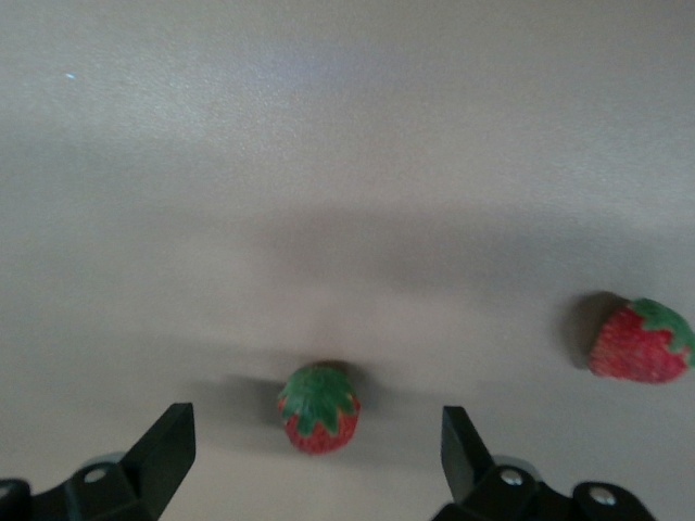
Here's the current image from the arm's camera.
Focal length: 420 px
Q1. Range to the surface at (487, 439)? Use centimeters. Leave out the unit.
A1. 18

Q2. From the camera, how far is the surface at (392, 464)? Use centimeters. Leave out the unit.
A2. 18

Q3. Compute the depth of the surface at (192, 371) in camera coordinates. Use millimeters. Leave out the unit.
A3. 173

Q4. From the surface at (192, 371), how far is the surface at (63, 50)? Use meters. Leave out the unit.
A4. 0.13

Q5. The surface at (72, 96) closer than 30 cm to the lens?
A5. Yes.

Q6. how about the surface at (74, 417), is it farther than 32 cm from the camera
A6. No.

